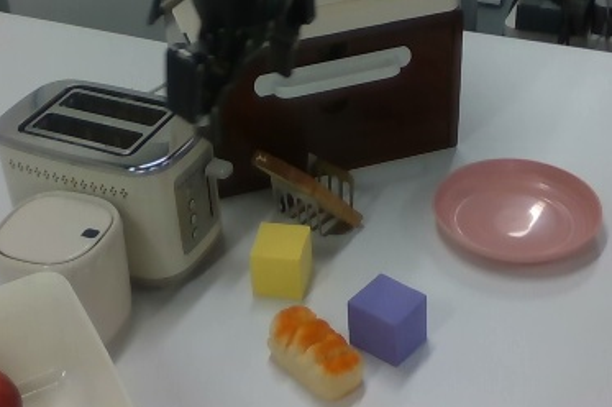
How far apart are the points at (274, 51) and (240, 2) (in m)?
0.142
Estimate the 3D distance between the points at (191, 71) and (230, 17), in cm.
4.7
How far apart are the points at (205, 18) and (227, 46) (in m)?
0.029
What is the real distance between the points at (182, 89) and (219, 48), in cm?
3.9
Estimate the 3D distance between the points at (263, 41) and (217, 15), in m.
0.075
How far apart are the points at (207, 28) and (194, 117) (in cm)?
6.7
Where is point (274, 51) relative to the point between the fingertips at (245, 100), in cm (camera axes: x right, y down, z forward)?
2.4, -4.1, 0.8
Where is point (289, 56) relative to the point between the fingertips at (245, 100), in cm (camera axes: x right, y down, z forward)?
3.6, -3.6, -0.2
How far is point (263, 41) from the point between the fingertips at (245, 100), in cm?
6.8
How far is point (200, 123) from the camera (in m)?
0.763
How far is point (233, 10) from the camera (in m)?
0.687
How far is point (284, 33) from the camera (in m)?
0.769
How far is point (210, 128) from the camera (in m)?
0.772
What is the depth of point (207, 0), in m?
0.691
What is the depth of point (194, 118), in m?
0.735
